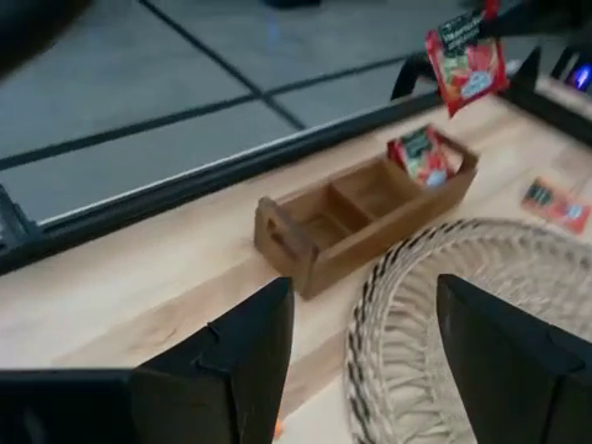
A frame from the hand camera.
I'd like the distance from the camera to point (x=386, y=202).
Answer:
43.3 cm
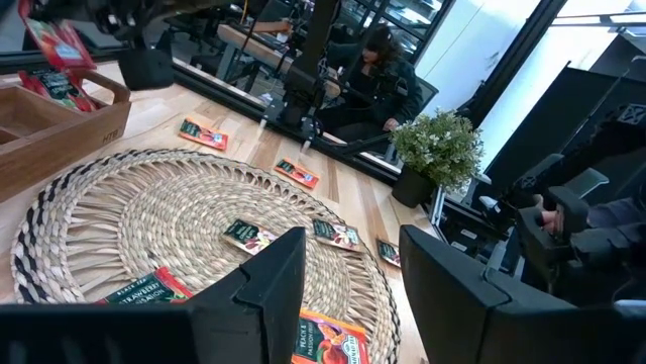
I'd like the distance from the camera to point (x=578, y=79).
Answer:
245.9 cm
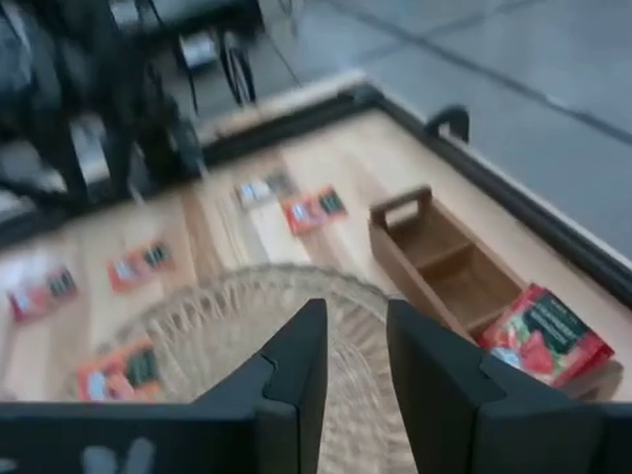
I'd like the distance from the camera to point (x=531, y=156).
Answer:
190.5 cm
